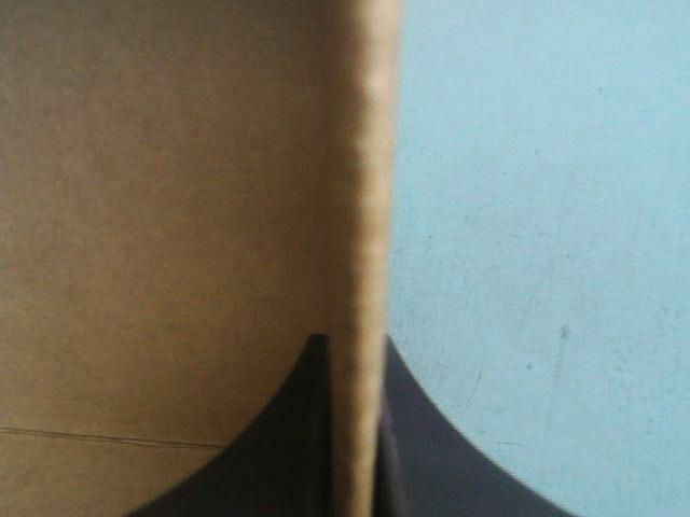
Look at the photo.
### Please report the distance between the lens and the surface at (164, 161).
0.154 m

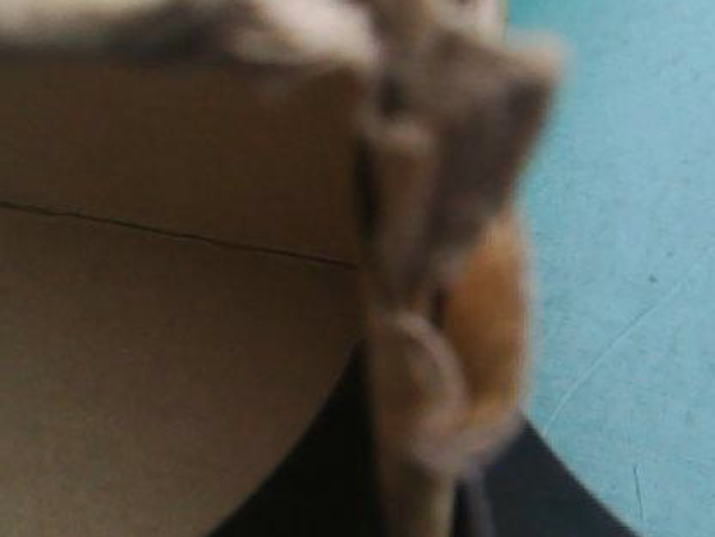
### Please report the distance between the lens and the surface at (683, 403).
0.222 m

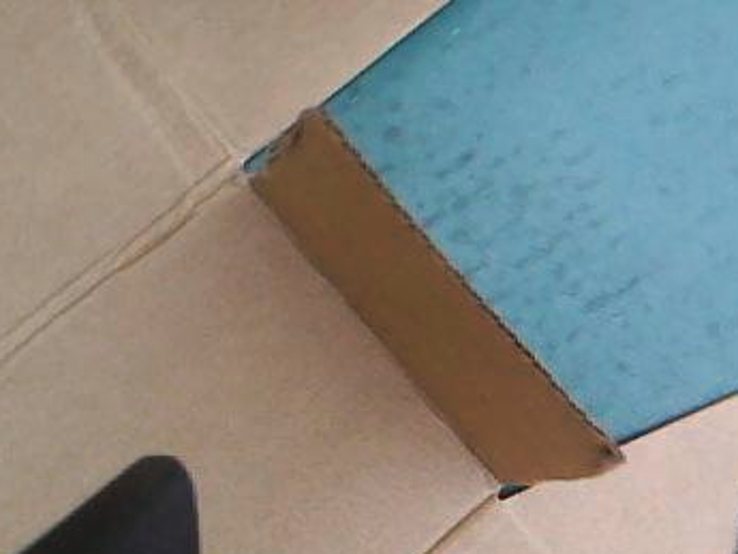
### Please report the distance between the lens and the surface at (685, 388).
0.259 m

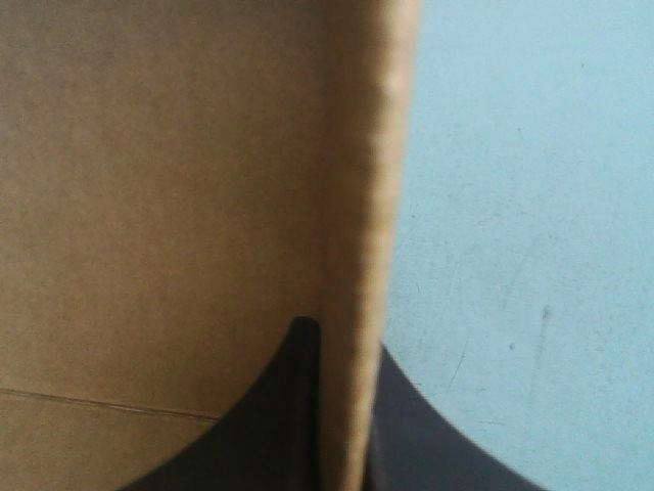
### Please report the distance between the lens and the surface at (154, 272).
0.171 m

